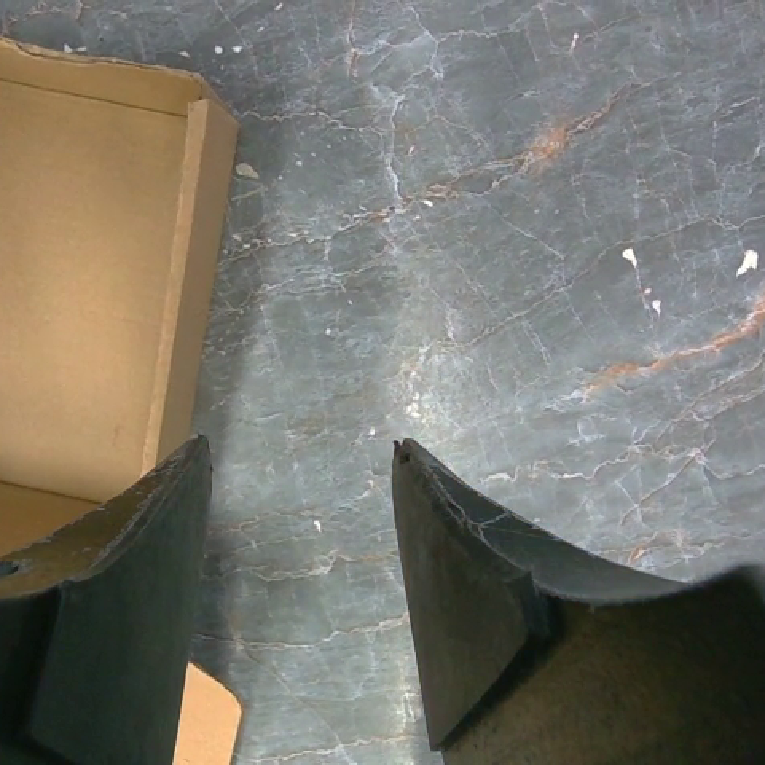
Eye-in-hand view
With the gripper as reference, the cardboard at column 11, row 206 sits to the left.
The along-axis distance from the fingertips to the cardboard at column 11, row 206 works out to 14.2cm.
